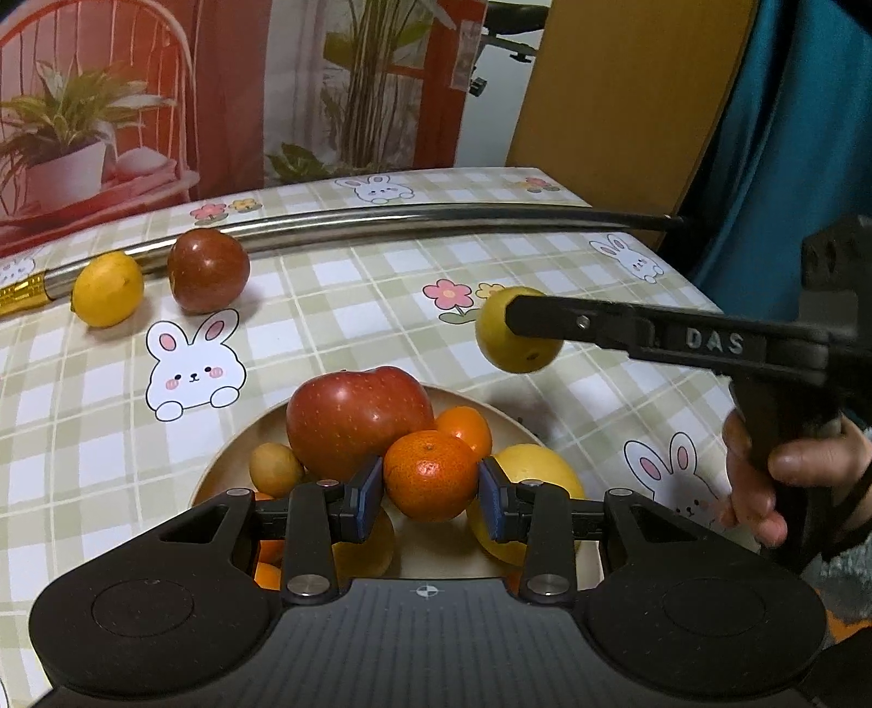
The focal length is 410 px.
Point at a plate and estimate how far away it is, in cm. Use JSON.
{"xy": [434, 551], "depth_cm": 18.3}
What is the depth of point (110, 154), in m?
0.403
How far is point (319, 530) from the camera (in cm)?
8.0
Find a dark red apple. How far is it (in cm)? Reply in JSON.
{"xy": [343, 416], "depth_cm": 16.4}
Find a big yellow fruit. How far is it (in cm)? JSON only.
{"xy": [510, 352], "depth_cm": 19.3}
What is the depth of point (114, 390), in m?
0.210
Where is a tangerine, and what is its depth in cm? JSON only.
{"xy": [431, 472], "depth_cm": 13.0}
